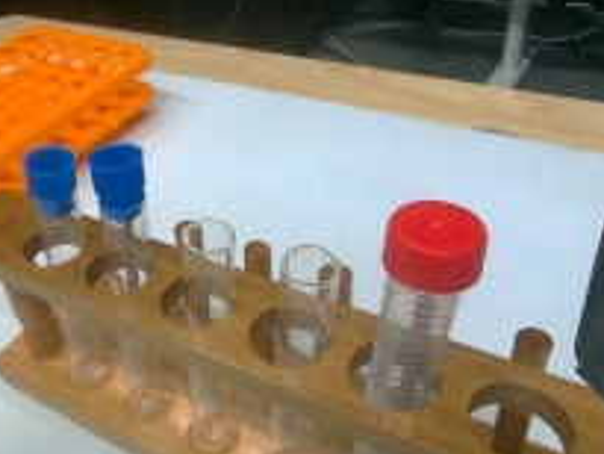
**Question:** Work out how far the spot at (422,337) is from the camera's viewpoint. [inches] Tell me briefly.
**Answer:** Depth: 6.0 inches.

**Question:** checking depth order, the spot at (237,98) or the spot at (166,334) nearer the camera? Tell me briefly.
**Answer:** The spot at (166,334) is closer to the camera.

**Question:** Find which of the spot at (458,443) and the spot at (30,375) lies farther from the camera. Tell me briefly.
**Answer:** I'd go with the spot at (30,375).

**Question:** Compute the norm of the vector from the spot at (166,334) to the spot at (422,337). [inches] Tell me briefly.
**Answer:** They're about 2.8 inches apart.

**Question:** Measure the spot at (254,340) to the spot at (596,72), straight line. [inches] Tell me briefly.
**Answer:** About 71.1 inches, straight-line.

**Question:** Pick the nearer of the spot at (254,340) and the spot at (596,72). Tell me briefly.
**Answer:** I'd say the spot at (254,340).

